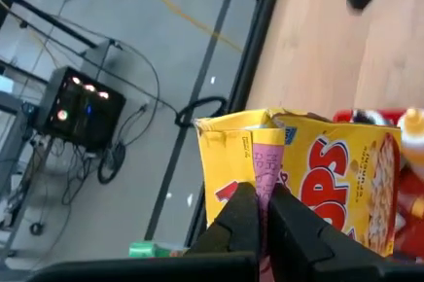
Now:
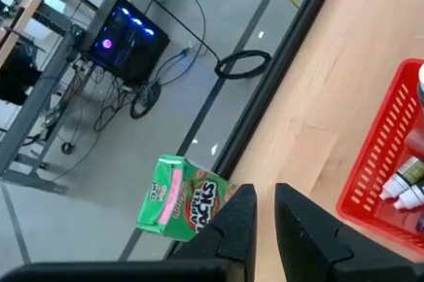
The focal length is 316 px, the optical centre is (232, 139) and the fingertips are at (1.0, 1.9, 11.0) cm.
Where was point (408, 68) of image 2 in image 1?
[342, 118]
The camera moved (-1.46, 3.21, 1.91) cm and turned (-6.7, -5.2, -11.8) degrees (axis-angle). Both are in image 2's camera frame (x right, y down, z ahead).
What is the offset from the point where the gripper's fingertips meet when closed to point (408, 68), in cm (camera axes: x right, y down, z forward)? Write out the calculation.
Match in image 1: (342, 118)
Lens distortion: small
Corrected for the turn = (342, 118) rotated by (6.7, 5.2, 11.8) degrees = (383, 106)
Disparity in y = 106 − 68 = 38 px
Pixels from centre = 106 − 139 = -33 px
Depth = (focal length × move down − pixels from centre × move ahead) / disparity = (316 × 3.21 − (-33) × 1.91) / 38 = (1014.36 − (-63.03)) / 38 = 1077.39 / 38 = 28.4 cm
Right of the camera ≈ 16.0 cm
Down from the camera ≈ -6.4 cm
Offset = (right, down, depth) − fingertips = (16.0, -6.4, 28.4) − (1.0, 1.9, 11.0) = (15.0, -8.3, 17.4) cm
Between the fingers? no
